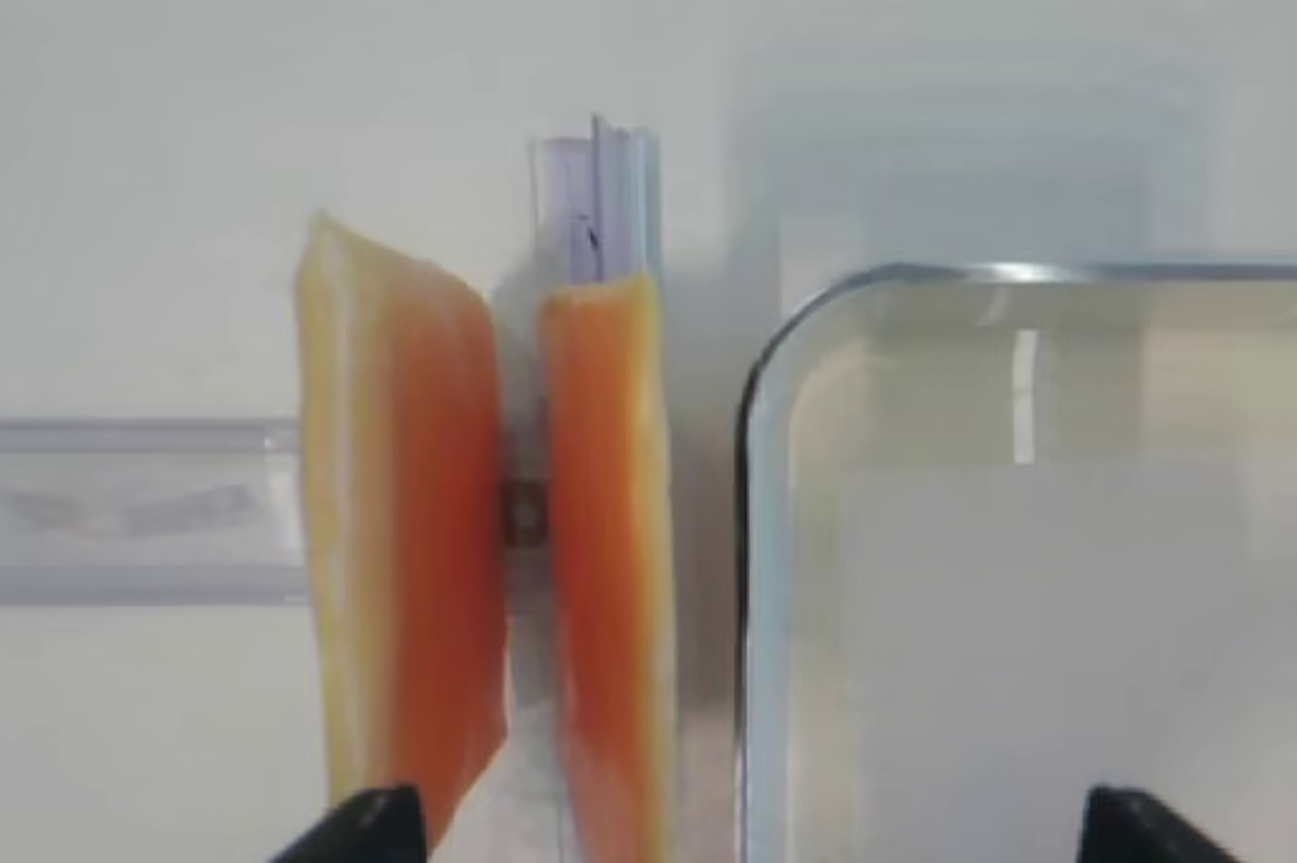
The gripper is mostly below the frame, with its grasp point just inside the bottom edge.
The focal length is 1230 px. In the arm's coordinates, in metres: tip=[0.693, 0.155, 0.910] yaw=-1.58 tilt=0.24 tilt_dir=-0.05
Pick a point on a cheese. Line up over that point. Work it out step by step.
Cheese: at (475, 619)
Spot straight below the gripper: (737, 615)
Error right in the image ~ -0.043 m
Error up in the image ~ 0.006 m
Image right, in the arm's axes = (cos(yaw), sin(yaw)) = (cos(-1.58), sin(-1.58)) = (-0.009, -1.000)
Image up, in the arm's axes = (-sin(yaw), cos(yaw)) = (1.000, -0.009)
Move = error right * image right + error up * image up = -0.043 * (-0.009, -1.000) + 0.006 * (1.000, -0.009) = (0.006, 0.043) m
Target = tip + move = (0.693, 0.155) + (0.006, 0.043) = (0.699, 0.198) m
Distance to move = sqrt(0.006**2 + 0.043**2) = 0.043 m
Lined up to begin with (within 0.02 m)? 0.043 >= 0.02, so no
